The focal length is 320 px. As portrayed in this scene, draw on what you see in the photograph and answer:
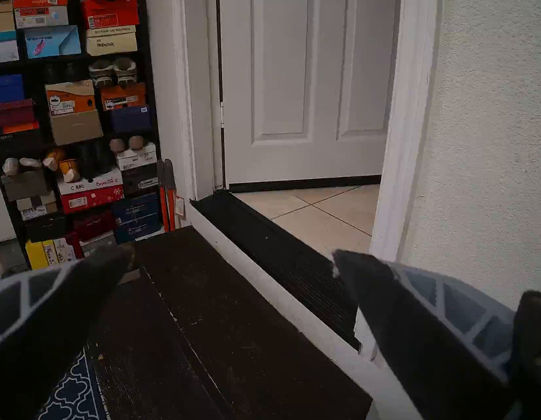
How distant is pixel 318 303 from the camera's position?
836 mm

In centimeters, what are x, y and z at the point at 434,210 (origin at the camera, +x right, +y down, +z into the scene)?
(25.6, 0.3, 50.4)

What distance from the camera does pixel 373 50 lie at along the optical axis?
1.142 metres

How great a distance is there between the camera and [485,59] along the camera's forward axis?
0.377 metres

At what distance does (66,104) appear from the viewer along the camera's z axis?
1131 millimetres

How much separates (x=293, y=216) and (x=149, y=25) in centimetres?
98.9

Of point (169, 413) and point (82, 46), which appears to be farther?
point (82, 46)

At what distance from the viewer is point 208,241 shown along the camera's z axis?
1275 millimetres

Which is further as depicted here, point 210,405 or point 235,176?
point 235,176

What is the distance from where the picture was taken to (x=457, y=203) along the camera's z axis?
0.470m

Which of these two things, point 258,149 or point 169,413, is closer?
point 169,413

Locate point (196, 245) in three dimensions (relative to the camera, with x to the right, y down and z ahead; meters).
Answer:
(-0.291, 0.149, 1.266)

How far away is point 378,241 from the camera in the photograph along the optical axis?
0.597 meters

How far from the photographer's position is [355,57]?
114.2 centimetres

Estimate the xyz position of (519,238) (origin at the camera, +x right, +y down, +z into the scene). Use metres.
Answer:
(0.333, 0.043, 0.409)

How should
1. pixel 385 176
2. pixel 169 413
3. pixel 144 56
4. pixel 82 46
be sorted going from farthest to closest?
pixel 144 56, pixel 82 46, pixel 169 413, pixel 385 176

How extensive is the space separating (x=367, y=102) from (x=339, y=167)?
0.286 m

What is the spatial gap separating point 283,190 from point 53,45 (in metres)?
1.095

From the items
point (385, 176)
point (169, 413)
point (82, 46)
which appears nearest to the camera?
point (385, 176)

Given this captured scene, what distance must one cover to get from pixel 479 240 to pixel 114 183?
1.384 metres

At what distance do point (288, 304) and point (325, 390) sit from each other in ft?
0.780

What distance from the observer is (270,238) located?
3.442ft

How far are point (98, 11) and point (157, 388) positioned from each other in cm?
134.3
